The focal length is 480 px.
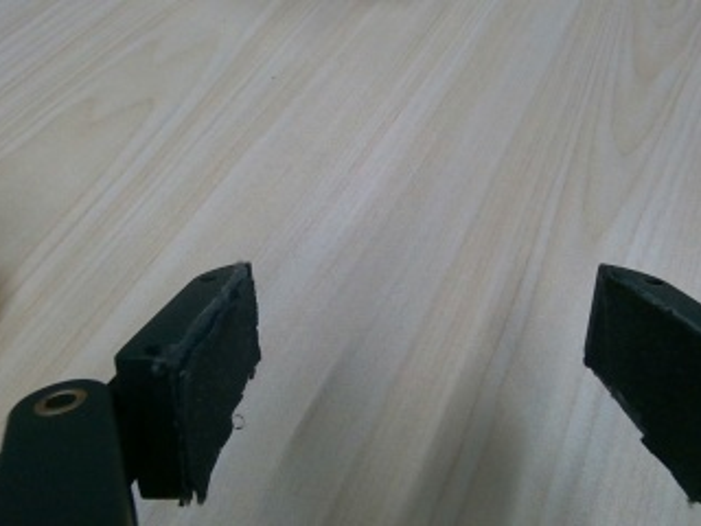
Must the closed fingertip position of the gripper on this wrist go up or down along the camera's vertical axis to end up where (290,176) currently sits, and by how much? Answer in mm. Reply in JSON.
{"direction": "up", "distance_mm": 38}

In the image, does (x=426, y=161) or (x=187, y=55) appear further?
(x=187, y=55)

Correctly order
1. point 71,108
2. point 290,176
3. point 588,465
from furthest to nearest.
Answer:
point 71,108 → point 290,176 → point 588,465

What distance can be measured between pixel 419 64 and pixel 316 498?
0.528 ft

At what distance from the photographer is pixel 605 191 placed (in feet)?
0.516

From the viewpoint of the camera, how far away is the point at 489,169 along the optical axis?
16.4 centimetres

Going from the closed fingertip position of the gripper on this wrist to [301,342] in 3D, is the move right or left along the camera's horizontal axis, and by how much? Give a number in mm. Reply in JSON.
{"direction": "left", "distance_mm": 31}

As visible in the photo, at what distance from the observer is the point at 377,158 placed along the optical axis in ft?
0.554

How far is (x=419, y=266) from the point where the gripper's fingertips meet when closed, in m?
0.036

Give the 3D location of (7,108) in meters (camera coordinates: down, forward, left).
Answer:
(-0.059, 0.190, 0.131)

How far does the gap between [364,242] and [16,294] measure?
0.108 metres

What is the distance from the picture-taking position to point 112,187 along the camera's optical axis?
0.553 feet

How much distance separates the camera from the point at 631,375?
0.081 metres

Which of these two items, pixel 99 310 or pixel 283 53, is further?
pixel 283 53

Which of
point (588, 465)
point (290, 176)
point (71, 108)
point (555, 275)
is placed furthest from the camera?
point (71, 108)

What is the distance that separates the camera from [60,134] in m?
0.182

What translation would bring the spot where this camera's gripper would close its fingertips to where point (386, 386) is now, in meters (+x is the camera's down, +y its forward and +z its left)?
(0.027, 0.018, 0.007)

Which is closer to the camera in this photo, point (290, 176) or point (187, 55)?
point (290, 176)

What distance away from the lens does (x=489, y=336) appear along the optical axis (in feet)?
0.445

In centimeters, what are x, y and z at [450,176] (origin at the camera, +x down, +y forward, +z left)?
(-3.0, 16.4, -3.5)

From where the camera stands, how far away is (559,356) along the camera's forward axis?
131mm

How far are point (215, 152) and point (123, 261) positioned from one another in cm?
5.0

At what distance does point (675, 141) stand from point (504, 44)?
0.077 metres

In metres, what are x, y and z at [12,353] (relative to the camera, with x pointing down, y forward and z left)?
(0.026, 0.142, 0.097)

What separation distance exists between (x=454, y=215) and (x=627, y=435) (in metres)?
0.081

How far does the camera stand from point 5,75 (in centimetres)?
19.9

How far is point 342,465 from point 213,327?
64 mm
